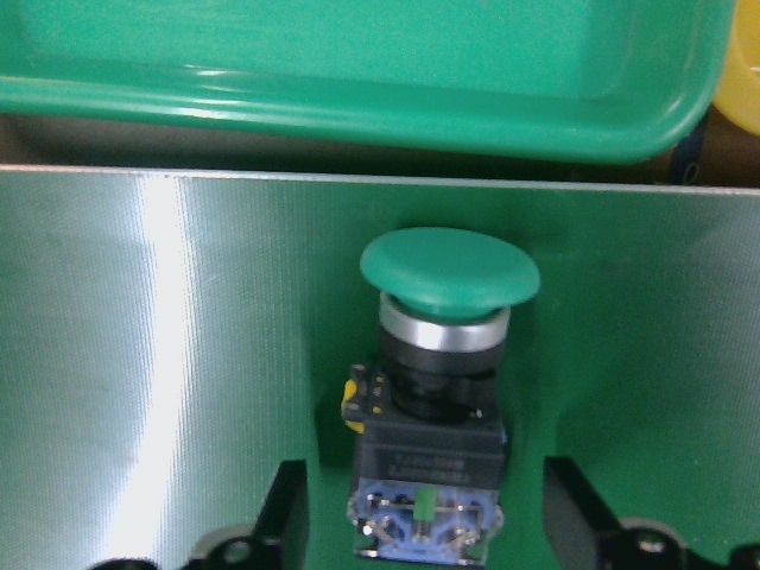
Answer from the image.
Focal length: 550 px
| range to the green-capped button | 5 inches |
